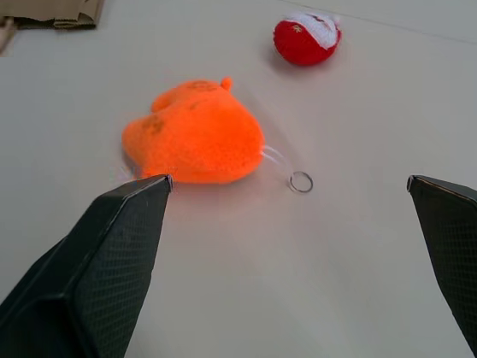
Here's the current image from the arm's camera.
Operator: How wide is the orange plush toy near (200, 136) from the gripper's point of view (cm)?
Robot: approximately 8.3 cm
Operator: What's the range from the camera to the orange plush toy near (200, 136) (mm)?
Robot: approximately 210 mm
